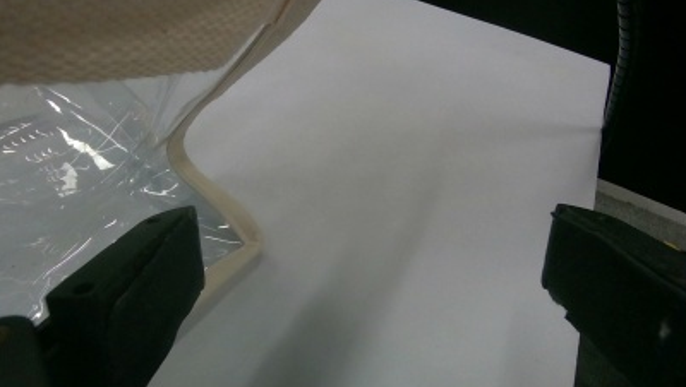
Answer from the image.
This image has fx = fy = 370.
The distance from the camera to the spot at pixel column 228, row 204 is 18.4 centimeters.
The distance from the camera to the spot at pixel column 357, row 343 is 16.0 centimeters.
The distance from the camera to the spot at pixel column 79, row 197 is 18.8 centimeters.
